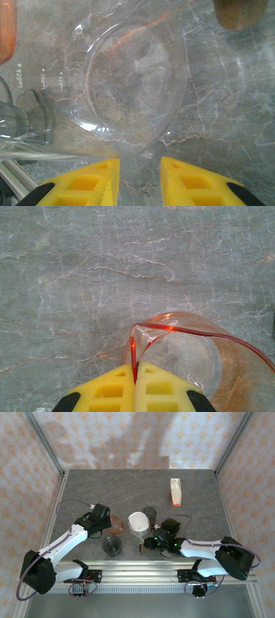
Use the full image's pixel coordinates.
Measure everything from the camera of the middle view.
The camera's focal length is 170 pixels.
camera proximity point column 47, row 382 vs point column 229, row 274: point column 47, row 382
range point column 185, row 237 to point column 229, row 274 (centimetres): 7.8
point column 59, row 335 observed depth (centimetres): 18.2
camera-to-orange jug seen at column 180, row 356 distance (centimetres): 20.1
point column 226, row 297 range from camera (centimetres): 22.3
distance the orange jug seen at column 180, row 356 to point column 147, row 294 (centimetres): 8.4
